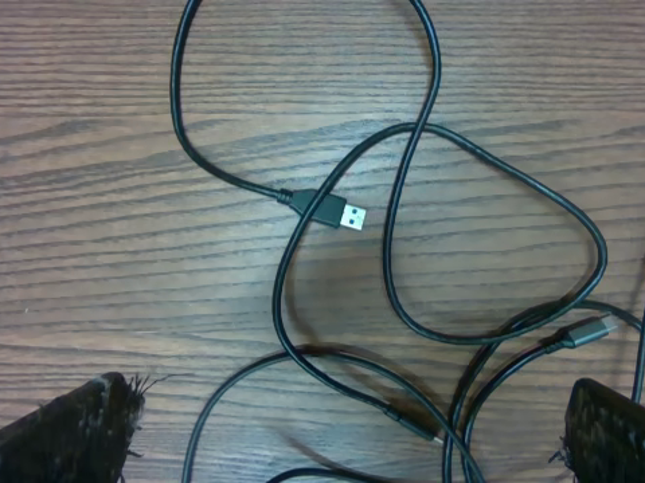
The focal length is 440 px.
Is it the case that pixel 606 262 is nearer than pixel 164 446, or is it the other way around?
pixel 606 262

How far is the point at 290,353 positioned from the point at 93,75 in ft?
0.61

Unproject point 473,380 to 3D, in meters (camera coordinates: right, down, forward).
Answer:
(0.085, 0.078, 0.238)

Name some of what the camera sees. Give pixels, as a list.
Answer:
- tangled black cables (321,208)

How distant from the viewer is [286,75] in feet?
0.79

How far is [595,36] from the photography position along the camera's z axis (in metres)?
0.22

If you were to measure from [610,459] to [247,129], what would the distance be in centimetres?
21.7

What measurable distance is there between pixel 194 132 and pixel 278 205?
0.06 m

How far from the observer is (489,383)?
0.769 ft

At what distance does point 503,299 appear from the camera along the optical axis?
235 millimetres

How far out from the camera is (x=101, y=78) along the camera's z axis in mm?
248

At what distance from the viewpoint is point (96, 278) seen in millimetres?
254

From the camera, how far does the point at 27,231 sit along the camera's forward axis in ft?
0.84

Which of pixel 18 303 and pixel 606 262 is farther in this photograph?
pixel 18 303

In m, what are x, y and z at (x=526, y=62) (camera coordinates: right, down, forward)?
(0.111, -0.098, 0.227)

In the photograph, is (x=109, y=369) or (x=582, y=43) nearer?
(x=582, y=43)

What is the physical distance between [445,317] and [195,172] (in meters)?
0.16

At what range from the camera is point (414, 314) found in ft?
0.79
